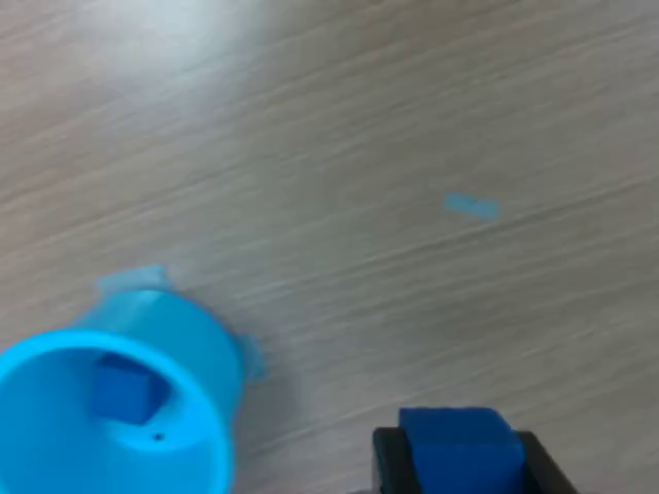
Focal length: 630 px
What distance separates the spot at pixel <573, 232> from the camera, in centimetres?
About 27.9 cm

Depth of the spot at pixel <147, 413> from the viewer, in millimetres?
About 277 mm

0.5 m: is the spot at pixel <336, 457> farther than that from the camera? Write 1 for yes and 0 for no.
0

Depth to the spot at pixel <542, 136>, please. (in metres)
About 0.269 m

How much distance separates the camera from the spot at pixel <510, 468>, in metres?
About 0.137 m

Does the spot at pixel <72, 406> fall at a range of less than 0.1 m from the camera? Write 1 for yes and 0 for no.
0

